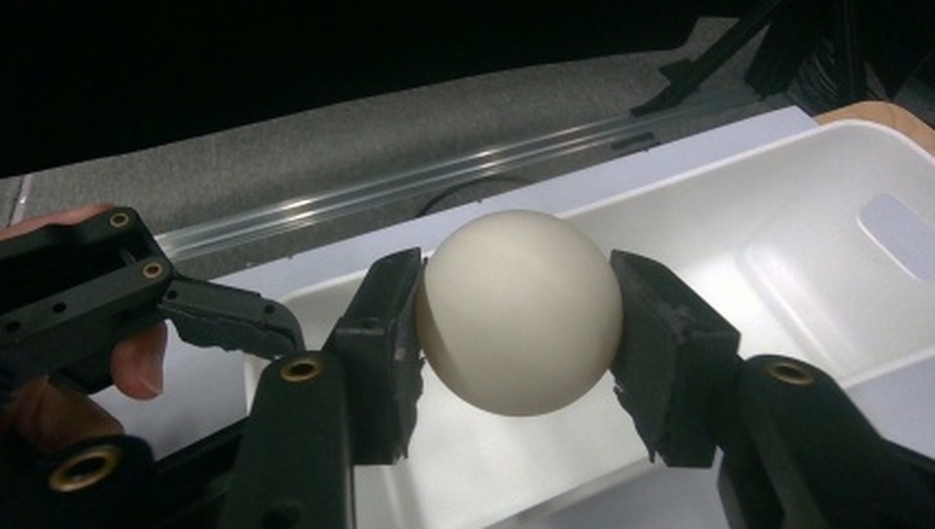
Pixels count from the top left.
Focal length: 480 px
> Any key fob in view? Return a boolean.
False
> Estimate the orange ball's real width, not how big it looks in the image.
I can't tell, because I don't see any orange ball.
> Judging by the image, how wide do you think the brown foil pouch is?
I can't spot any brown foil pouch.
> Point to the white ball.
(x=519, y=298)
